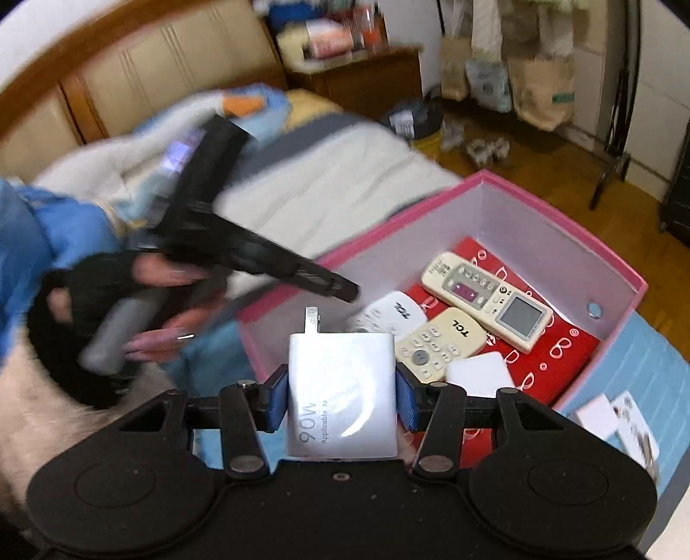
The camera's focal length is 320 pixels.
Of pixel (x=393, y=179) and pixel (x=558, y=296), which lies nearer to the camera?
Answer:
Pixel (x=558, y=296).
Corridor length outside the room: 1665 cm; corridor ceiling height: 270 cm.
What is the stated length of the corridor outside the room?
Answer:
1665 cm
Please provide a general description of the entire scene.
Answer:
The photo shows a bedroom in which a black gripper holds a white charger in front of an open, pink-edged box containing remote controls and a red patterned item. On the left, a person's hand holds a black device beside a bed with rumpled bedding. A wooden bedside cabinet, hanging bags and a wooden floor are visible in the background.
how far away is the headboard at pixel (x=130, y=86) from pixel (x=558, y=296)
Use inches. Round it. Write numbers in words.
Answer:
Forty-eight inches.
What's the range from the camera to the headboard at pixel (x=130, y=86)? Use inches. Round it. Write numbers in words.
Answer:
Twenty-eight inches.
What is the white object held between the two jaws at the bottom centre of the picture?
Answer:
A white power adapter
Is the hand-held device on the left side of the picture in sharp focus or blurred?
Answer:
It is blurred.
